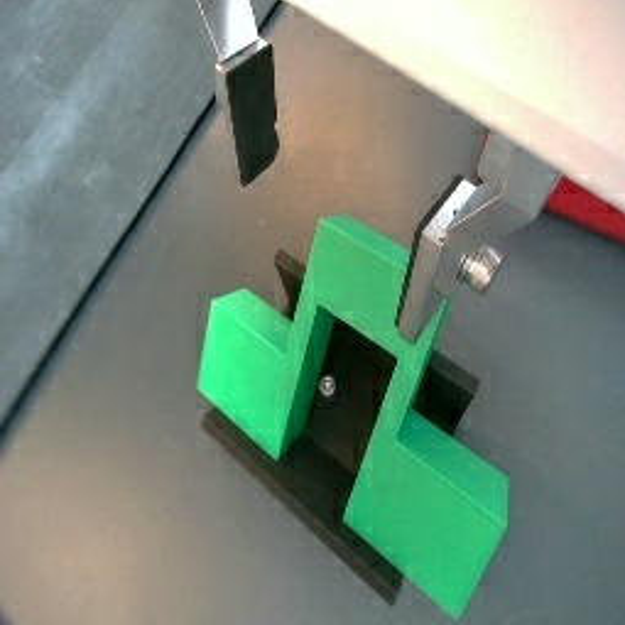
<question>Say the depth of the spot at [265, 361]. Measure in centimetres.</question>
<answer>approx. 20 centimetres</answer>
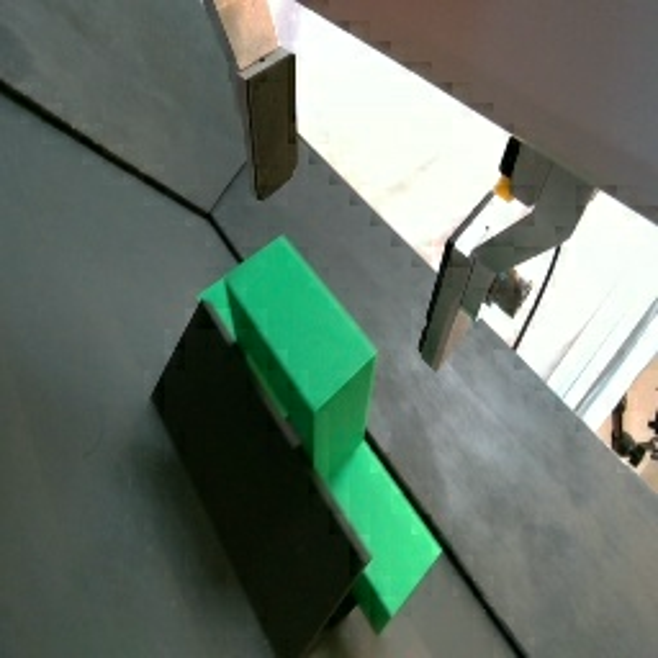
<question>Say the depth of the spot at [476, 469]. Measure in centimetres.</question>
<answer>approx. 38 centimetres</answer>
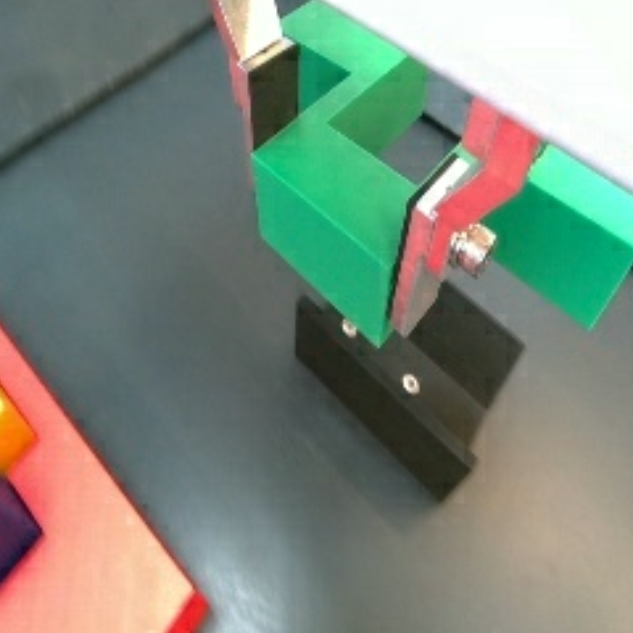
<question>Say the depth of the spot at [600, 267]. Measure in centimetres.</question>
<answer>approx. 14 centimetres</answer>
